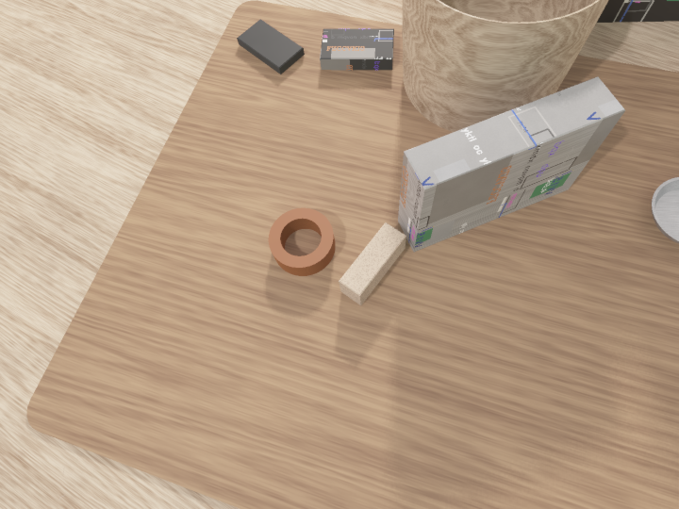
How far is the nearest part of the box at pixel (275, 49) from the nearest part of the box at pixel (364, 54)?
1.8 centimetres

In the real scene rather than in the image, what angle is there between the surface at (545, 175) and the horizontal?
90 deg

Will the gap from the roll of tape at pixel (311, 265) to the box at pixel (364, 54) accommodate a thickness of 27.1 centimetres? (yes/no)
no

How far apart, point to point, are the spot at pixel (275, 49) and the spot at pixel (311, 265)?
22.9 centimetres

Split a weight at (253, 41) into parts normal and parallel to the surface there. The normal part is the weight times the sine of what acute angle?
89 deg

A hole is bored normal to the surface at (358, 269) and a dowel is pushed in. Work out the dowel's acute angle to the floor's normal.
0 deg

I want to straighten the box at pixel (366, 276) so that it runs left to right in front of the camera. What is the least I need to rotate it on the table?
53 deg

